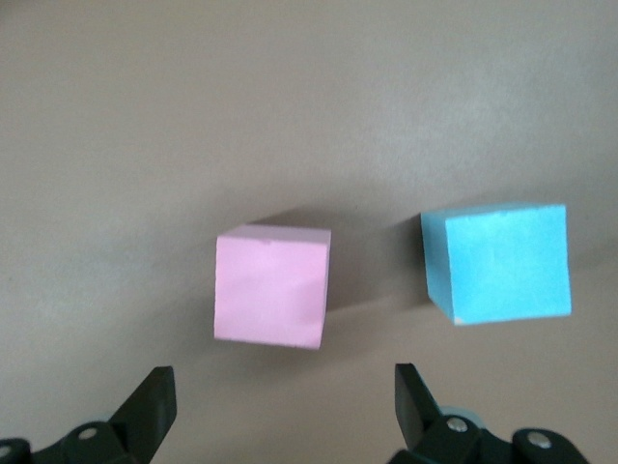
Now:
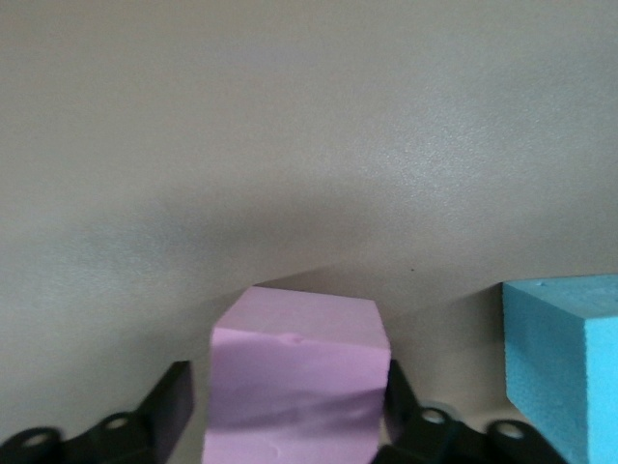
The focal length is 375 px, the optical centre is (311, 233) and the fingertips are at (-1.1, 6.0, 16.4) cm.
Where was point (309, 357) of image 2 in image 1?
[278, 252]
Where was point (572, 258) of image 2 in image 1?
[470, 192]
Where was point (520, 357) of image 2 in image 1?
[430, 261]
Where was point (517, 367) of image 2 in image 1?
[429, 270]
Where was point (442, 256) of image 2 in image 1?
[377, 196]
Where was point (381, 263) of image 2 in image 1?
[335, 203]
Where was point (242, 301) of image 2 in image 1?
[237, 229]
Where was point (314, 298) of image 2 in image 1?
[288, 228]
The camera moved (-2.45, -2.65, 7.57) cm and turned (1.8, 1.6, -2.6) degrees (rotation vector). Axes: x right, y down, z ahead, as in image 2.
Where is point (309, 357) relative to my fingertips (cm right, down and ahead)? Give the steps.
Same point in image 1: (278, 252)
Lens distortion: small
Corrected for the turn = (278, 252) rotated by (-1.8, -1.6, 2.6) degrees = (266, 262)
Disparity in y = 262 - 357 = -95 px
Pixels from centre = 262 - 233 = 29 px
Depth = (focal length * move down - pixels from centre * move ahead) / disparity = (375 * (-2.65) - 29 * 7.57) / (-95) = (-993.75 - 219.53) / (-95) = -1213.28 / (-95) = 12.8 cm
Right of the camera = (x - centre x) * depth / focal length = (309 - 311) * 12.8 / 375 = -0.1 cm
Down from the camera = (y - centre y) * depth / focal length = (357 - 233) * 12.8 / 375 = 4.2 cm
Offset = (right, down, depth) - fingertips = (-0.1, 4.2, 12.8) - (-1.1, 6.0, 16.4) = (1.0, -1.8, -3.6) cm
Would closing now pinch that exact spot? no
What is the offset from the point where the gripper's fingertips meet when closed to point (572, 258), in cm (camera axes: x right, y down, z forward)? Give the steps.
Same point in image 1: (470, 192)
Lens distortion: small
Corrected for the turn = (470, 192) rotated by (-1.8, -1.6, 2.6) degrees = (459, 211)
Disparity in x = 459 - 572 = -113 px
Pixels from centre = 459 - 311 = 148 px
Depth = (focal length * move right - pixels from centre * move ahead) / disparity = (375 * (-2.45) - 148 * 7.57) / (-113) = (-918.75 - 1120.36) / (-113) = -2039.11 / (-113) = 18.0 cm
Right of the camera: about 12.7 cm
Down from the camera: about 1.2 cm
Offset = (right, down, depth) - fingertips = (12.7, 1.2, 18.0) - (-1.1, 6.0, 16.4) = (13.8, -4.8, 1.6) cm
Would closing now pinch that exact spot? no
